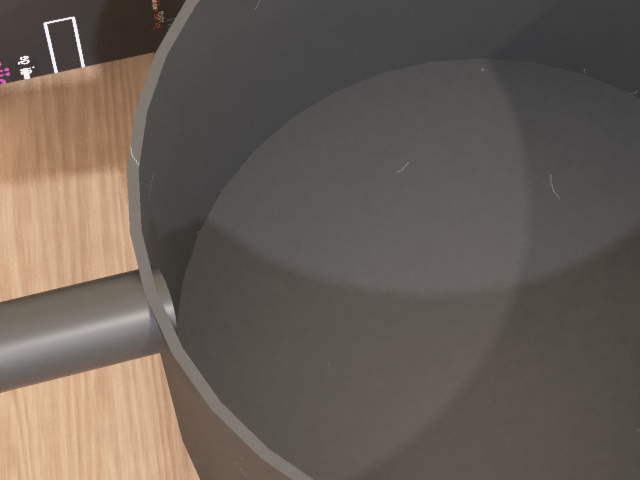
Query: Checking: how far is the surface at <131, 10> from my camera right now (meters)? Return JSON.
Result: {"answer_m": 0.688}
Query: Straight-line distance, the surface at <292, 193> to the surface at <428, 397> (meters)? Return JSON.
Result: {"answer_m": 0.078}
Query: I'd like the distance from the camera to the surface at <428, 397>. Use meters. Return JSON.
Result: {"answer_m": 0.664}
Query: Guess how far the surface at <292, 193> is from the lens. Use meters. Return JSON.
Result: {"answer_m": 0.691}
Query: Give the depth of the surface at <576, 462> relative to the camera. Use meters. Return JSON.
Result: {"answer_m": 0.655}
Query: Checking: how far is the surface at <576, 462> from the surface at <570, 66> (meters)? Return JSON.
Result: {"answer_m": 0.130}
